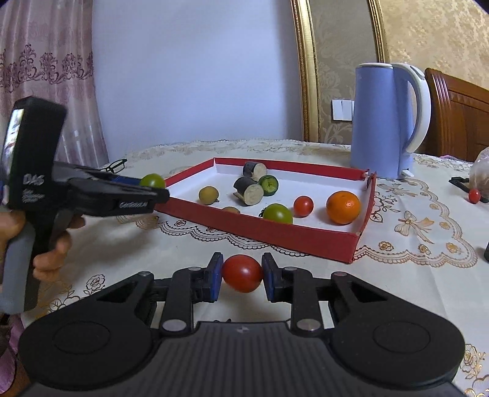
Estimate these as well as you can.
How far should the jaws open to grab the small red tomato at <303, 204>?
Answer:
26 millimeters
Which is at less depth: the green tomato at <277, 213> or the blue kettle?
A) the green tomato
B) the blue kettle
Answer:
A
